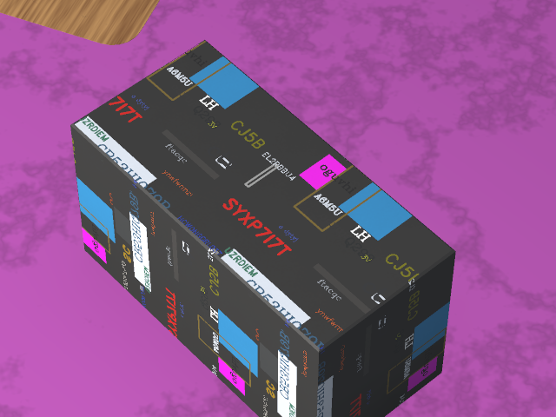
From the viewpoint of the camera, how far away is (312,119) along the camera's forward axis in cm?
79.8

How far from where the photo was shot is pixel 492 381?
2.371 ft

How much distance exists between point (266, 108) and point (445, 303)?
0.091 metres

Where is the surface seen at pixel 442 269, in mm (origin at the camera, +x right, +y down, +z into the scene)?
(53, 20, 671)

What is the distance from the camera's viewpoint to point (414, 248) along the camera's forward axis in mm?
669

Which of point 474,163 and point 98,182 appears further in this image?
point 474,163

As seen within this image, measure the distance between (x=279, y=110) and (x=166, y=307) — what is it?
81mm

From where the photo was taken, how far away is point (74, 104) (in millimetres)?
803

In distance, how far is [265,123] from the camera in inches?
27.65

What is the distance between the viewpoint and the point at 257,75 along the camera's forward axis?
81.3 centimetres

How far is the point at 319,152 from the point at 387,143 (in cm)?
10.0

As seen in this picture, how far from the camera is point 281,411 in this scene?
693mm

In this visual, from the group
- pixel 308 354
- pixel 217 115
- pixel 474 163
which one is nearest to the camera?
pixel 308 354

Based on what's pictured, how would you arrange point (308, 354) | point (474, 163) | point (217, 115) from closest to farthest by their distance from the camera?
1. point (308, 354)
2. point (217, 115)
3. point (474, 163)

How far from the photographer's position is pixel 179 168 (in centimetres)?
69.0

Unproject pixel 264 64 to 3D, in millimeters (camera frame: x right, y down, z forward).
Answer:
(-5, -57, 816)

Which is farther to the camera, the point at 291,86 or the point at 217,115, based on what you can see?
the point at 291,86

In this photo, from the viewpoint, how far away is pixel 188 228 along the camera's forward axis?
67.4 cm

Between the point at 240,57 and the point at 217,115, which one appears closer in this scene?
the point at 217,115

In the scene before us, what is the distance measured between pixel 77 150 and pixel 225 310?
0.078 m

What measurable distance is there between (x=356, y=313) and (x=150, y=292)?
0.103 m

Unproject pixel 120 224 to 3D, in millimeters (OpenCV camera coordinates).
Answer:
(-55, 6, 716)

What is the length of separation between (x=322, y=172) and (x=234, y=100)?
0.044 meters
